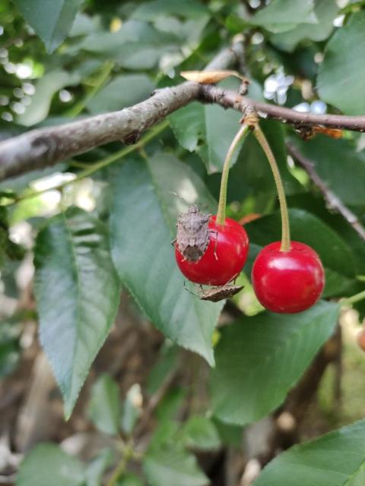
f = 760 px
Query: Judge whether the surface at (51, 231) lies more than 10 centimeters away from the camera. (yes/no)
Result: yes
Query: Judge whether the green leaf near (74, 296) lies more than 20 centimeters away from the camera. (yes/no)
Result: yes
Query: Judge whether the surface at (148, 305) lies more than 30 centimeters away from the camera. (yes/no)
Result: no
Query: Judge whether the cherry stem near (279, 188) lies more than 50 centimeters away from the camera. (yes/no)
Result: no
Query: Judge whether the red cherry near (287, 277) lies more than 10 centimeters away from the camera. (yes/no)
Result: yes
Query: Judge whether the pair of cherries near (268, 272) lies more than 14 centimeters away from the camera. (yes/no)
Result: yes
